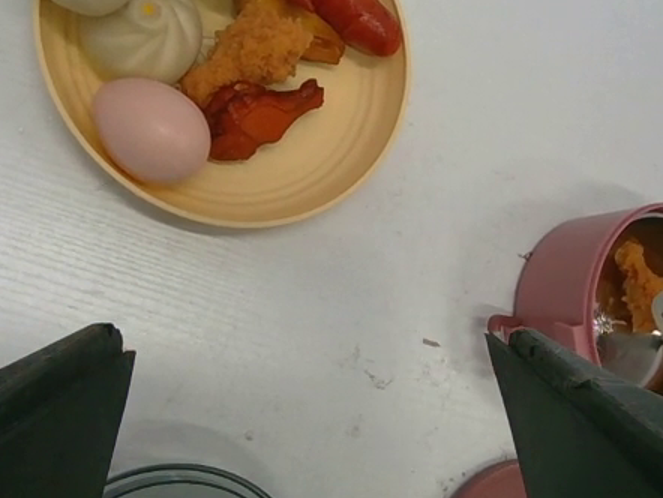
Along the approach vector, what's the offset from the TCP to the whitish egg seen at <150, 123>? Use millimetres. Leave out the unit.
159
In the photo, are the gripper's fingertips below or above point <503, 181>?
below
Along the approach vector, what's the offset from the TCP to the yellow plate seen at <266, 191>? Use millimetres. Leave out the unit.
176
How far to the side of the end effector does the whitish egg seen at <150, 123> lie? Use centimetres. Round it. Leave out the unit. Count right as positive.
-8
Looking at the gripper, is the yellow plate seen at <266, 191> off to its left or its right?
left
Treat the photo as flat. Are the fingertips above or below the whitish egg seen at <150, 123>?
below
